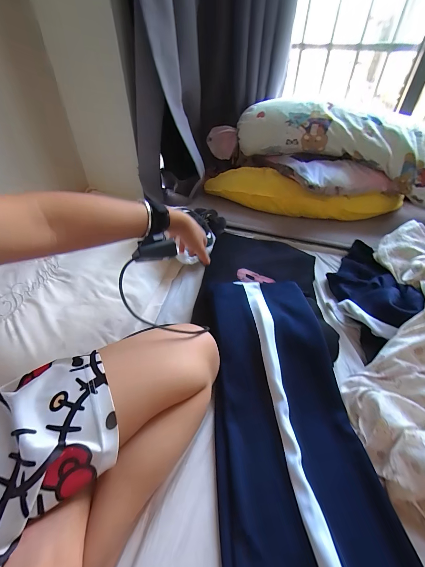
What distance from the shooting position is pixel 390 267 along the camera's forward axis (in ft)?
2.128

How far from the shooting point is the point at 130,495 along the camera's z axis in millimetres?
325

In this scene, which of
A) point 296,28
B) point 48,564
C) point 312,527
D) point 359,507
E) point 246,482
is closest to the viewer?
point 48,564

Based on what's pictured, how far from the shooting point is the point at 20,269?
599mm

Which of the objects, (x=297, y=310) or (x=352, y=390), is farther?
(x=297, y=310)

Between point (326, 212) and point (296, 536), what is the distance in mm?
801

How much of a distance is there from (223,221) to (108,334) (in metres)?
0.480

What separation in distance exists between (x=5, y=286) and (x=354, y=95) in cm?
133.4

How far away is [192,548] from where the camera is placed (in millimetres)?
332

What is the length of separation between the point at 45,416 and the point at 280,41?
1183 mm

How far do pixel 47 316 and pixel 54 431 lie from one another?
10.64 inches

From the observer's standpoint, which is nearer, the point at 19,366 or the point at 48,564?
the point at 48,564

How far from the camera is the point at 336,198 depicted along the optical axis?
79.3 cm

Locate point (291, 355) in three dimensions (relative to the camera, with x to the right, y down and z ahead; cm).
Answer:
(15.6, 14.2, 51.0)

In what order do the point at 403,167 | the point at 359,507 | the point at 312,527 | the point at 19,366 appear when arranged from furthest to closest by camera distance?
the point at 403,167
the point at 359,507
the point at 19,366
the point at 312,527

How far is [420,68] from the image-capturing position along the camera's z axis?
0.867m

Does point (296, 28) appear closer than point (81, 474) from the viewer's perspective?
No

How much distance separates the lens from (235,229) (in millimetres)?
863

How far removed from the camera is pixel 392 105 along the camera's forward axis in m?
1.044

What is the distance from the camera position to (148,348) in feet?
1.290

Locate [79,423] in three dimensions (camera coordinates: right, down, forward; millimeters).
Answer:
(-162, 170, 312)

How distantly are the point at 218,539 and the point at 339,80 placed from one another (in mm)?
1427

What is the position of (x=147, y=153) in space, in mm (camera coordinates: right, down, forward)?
(-237, -478, 943)
